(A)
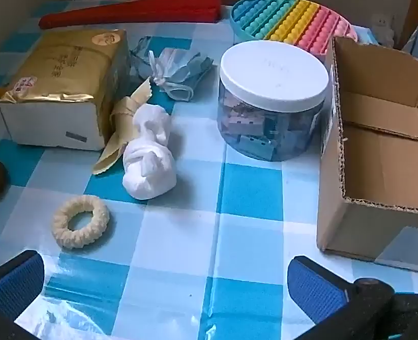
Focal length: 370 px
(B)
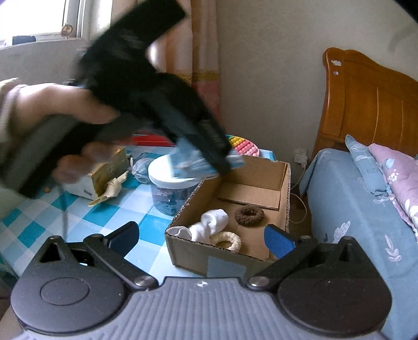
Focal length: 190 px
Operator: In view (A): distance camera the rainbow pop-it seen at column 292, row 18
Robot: 0.54 m
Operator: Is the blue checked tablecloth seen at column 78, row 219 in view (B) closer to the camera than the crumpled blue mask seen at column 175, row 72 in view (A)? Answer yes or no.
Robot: Yes
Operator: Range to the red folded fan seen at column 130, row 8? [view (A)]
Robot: 0.53 m
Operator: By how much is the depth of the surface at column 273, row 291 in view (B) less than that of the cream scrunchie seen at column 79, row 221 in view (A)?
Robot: 0.24 m
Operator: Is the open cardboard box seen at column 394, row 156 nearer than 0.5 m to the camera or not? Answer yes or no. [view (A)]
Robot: Yes
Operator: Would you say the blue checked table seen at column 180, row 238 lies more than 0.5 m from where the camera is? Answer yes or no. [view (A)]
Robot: No
